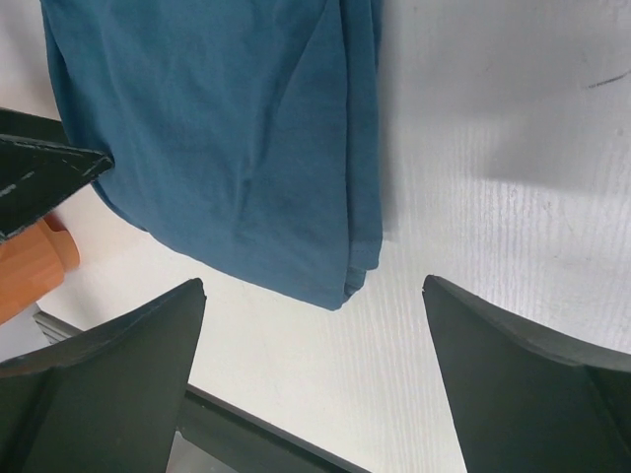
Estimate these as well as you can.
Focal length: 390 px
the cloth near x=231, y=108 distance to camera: 19.3 cm
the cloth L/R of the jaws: left
